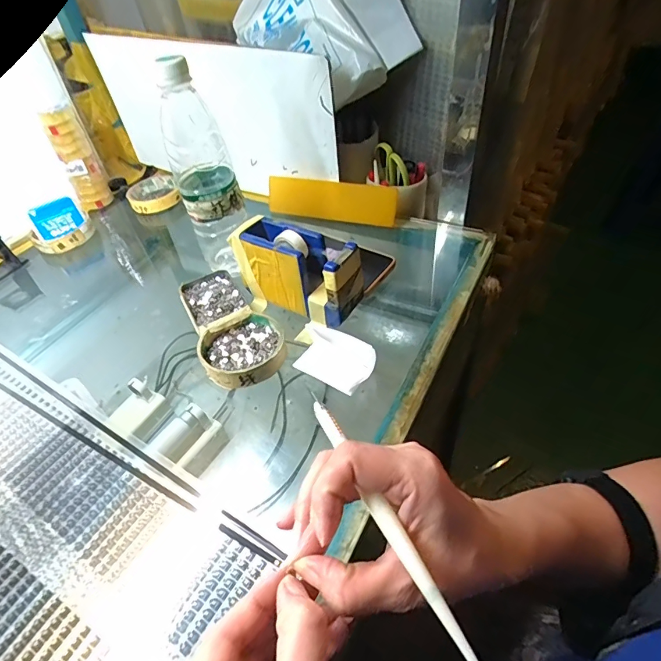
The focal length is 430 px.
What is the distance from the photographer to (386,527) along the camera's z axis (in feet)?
0.669

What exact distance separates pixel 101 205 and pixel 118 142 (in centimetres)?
13.7

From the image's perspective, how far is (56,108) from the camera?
620 mm

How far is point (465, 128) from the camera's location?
19.12 inches

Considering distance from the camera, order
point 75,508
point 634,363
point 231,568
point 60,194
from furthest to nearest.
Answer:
1. point 634,363
2. point 60,194
3. point 75,508
4. point 231,568

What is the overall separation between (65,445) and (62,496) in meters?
0.048

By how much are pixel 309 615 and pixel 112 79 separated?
2.601 feet

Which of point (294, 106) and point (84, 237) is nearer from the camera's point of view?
point (294, 106)

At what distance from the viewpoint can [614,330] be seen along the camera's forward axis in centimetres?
151.1

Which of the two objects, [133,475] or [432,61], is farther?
[432,61]

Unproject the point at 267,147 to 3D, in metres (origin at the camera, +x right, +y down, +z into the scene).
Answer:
(-0.090, -0.263, 0.614)

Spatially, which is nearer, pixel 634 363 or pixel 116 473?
pixel 116 473

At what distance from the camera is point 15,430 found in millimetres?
383

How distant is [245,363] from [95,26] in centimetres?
61.6

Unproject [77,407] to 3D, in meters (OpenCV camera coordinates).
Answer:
(-0.232, 0.071, 0.392)

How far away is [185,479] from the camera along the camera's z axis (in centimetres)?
33.0

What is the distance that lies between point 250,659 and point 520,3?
1.932 feet

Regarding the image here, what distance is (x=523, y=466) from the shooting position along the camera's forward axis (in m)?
1.146

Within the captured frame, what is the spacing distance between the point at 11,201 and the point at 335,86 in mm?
517

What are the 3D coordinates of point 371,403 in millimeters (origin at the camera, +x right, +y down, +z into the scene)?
(57, 101, 594)

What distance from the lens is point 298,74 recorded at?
0.505m

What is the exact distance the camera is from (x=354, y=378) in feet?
1.271

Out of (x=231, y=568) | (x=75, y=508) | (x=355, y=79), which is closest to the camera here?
(x=231, y=568)
